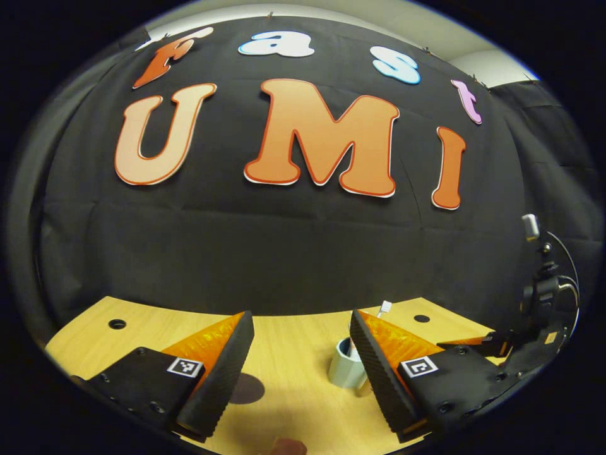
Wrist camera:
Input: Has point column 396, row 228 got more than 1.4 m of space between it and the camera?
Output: no
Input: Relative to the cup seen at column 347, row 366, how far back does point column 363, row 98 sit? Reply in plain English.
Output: Depth-wise, point column 363, row 98 exceeds the cup seen at column 347, row 366 by 0.219 m.
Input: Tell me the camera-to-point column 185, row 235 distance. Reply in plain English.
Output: From where the picture was taken, point column 185, row 235 is about 0.443 m away.
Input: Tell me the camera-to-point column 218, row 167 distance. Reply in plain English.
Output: Point column 218, row 167 sits 0.442 m from the camera.
